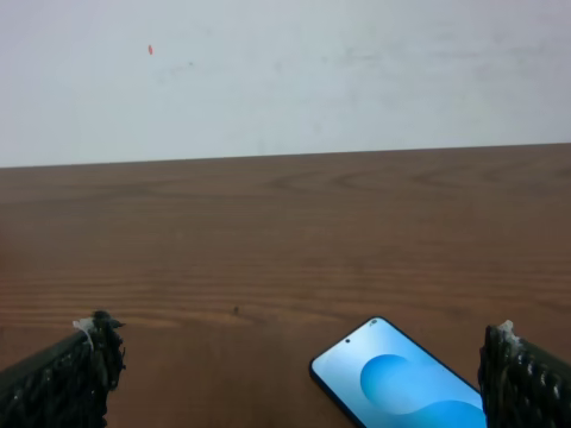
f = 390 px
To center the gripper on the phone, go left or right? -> right
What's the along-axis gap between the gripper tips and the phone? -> 10.8 cm
